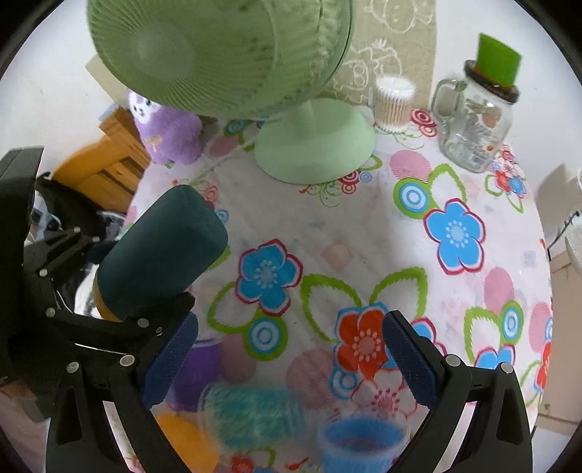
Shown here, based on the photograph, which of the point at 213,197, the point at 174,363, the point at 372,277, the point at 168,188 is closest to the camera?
the point at 174,363

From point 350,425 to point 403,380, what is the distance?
0.067 meters

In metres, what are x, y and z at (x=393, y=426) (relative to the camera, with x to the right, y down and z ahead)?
(0.102, 0.174, 0.149)

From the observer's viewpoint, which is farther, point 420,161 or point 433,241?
point 420,161

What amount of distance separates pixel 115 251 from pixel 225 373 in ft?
0.558

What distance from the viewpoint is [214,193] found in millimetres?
306

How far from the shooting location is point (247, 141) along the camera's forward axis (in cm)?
32.9

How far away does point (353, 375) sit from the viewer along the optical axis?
7.17 inches

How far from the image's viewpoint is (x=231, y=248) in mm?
264

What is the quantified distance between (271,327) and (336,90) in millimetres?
358

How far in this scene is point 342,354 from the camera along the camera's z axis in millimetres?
192

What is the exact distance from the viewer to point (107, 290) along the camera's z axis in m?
0.111

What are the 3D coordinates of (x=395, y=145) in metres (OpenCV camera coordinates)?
(0.146, -0.142, 0.259)

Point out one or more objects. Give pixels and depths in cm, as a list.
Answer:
- cotton-swab tub (393, 104): 22.3 cm
- tablecloth (364, 247): 22.4 cm
- green table fan (313, 142): 26.4 cm

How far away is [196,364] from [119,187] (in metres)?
0.716

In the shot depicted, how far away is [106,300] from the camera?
0.112 meters

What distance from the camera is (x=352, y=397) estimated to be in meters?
0.174

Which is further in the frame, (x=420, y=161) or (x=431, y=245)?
(x=420, y=161)
